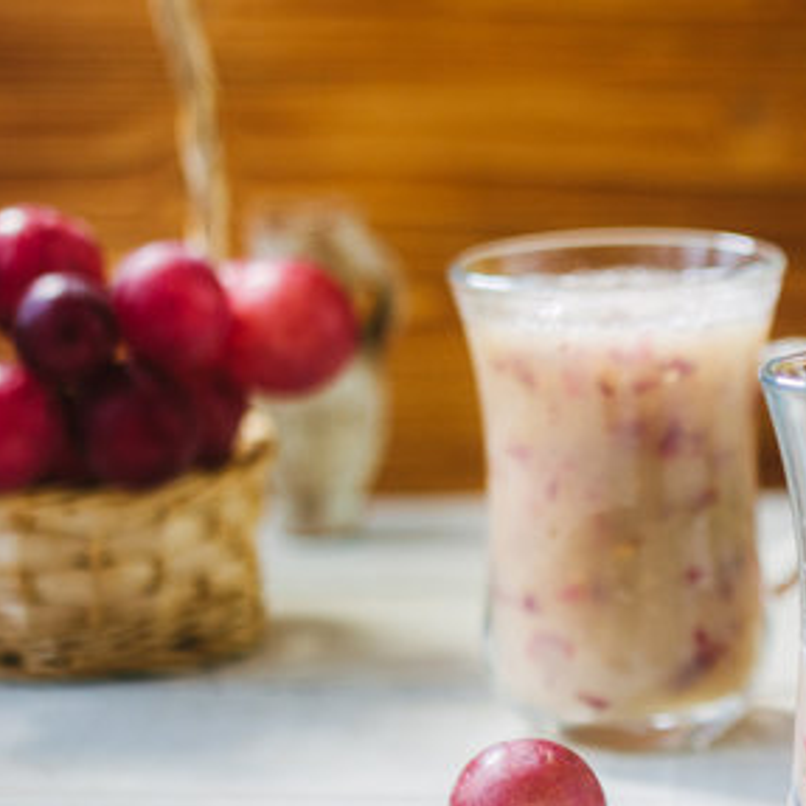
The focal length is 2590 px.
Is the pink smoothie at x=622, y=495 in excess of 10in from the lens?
yes
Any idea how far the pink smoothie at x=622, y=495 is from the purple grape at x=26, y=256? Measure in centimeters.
around 15.5cm
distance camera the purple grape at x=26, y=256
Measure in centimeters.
around 56.4cm
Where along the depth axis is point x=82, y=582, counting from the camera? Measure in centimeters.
around 55.5cm
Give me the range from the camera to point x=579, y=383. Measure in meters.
around 0.498m
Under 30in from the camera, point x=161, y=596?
yes
